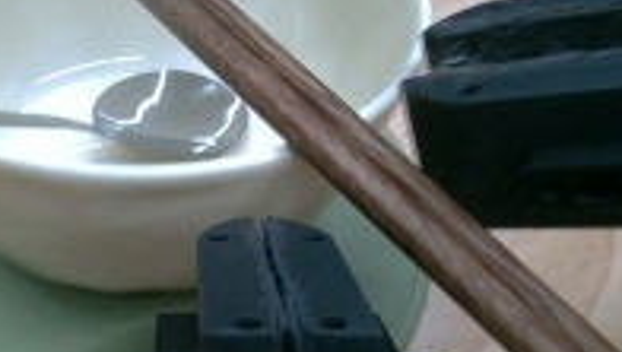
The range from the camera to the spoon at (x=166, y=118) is 242 millimeters.
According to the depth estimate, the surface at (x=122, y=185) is 128 millimeters from the camera.
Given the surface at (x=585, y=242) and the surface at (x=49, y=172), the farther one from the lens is the surface at (x=585, y=242).
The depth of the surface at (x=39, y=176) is 125 millimeters.
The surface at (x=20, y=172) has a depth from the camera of 126 millimeters.
